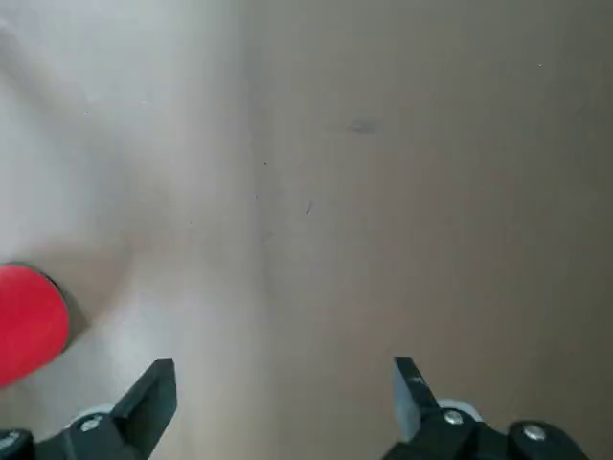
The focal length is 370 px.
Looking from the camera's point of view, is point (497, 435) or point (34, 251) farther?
point (34, 251)

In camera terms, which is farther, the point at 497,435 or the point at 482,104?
the point at 482,104

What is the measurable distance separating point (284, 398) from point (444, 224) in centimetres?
39.3

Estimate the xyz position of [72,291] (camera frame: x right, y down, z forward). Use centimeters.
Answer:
(-39.9, 10.2, 62.4)

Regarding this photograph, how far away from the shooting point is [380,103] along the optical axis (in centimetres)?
56.3

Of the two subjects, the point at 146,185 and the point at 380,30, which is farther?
the point at 146,185

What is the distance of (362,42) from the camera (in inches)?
21.79

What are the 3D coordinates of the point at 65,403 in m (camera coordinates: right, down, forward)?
(-0.429, 0.305, 0.651)

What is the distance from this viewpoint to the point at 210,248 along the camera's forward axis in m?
0.60

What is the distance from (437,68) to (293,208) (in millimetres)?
303

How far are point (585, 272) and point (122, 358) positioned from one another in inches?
30.64

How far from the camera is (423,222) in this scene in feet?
1.92

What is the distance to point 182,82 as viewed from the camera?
1.879 ft

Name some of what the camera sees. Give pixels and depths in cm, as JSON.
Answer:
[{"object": "can", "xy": [29, 321], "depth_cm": 52.9}]

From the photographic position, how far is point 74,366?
0.64 metres

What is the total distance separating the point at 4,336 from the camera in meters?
0.48

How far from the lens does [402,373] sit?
0.14m

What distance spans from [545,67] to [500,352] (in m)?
0.45
